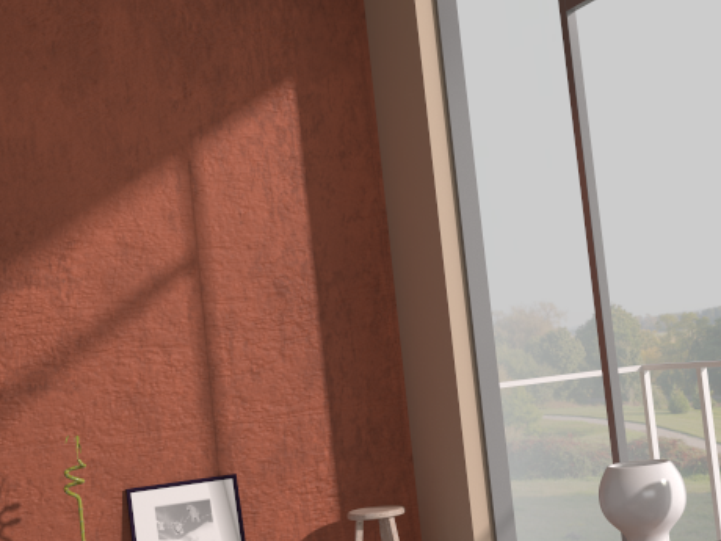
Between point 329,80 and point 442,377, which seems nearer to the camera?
point 442,377

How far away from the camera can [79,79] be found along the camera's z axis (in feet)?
19.1

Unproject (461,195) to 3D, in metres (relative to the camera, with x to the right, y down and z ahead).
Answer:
(0.42, -0.31, 5.69)

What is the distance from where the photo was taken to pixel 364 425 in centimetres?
610

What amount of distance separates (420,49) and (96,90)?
136cm

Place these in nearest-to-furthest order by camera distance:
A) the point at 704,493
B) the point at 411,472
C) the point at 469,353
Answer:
the point at 469,353 → the point at 411,472 → the point at 704,493

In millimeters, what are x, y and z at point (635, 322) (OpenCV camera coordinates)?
(4423, 831, 22189)

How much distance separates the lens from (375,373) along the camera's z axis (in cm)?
613

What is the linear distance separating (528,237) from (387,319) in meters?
16.9

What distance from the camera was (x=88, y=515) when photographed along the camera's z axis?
567 cm

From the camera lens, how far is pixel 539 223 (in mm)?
22749

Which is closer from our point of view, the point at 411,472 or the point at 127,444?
the point at 127,444

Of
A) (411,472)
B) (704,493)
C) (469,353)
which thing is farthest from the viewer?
(704,493)

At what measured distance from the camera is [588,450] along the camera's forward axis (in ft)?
73.5

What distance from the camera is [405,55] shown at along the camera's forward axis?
5.87 meters

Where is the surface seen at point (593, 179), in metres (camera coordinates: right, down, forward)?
(0.81, -0.32, 4.79)

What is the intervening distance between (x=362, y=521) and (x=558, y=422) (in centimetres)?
1714

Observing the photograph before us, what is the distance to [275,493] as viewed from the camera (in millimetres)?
5938

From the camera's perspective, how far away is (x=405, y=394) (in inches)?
243

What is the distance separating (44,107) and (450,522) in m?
2.40

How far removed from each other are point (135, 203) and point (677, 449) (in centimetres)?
1743

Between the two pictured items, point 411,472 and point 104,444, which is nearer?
point 104,444

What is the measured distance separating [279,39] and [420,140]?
0.84 m
